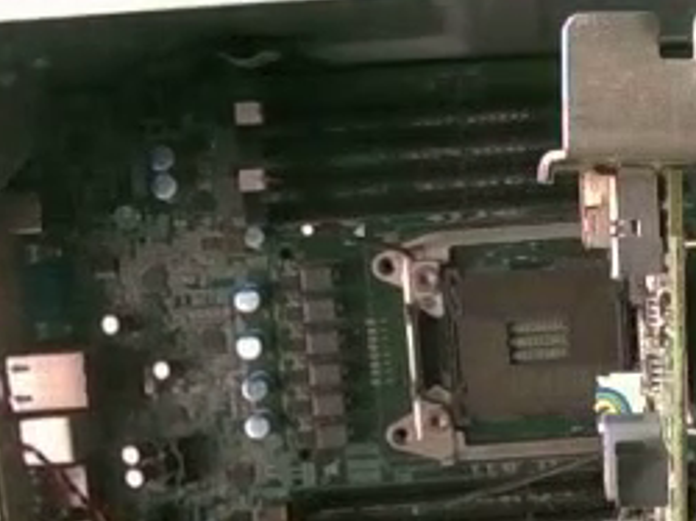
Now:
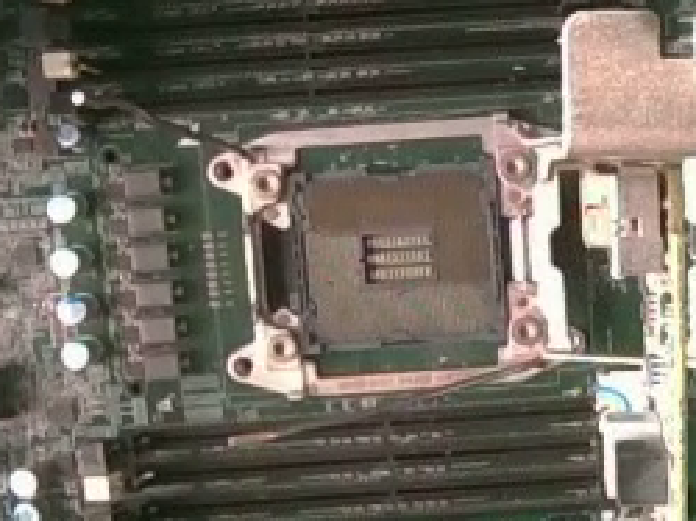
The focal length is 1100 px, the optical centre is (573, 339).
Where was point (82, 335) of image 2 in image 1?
[260, 409]
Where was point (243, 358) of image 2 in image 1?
[400, 428]
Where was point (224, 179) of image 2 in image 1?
[386, 273]
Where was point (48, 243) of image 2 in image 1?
[230, 328]
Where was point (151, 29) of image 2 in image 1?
[325, 143]
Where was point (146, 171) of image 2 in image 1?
[320, 267]
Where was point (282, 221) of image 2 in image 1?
[437, 310]
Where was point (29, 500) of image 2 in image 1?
out of view
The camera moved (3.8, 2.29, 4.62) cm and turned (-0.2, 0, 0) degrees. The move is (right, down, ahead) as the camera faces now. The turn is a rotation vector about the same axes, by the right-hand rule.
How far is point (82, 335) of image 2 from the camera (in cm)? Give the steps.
In image 1: (260, 409)
Lens distortion: small
Without the rotation = (260, 409) rotated by (0.2, 0, 0) degrees = (260, 405)
Disparity in x = 260 − 82 = 178 px
Pixels from centre = 260 − 573 = -313 px
Depth = (focal length × move right − pixels from centre × move ahead) / disparity = (1100 × 3.8 − (-313) × 4.62) / 178 = (4180 − (-1446.06)) / 178 = 5626.06 / 178 = 31.6 cm
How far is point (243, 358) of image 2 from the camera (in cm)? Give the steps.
In image 1: (400, 428)
Lens distortion: small
Without the rotation = (400, 428) rotated by (0.2, 0, 0) degrees = (400, 424)
Disparity in x = 400 − 243 = 157 px
Pixels from centre = 400 − 573 = -173 px
Depth = (focal length × move right − pixels from centre × move ahead) / disparity = (1100 × 3.8 − (-173) × 4.62) / 157 = (4180 − (-799.26)) / 157 = 4979.26 / 157 = 31.7 cm
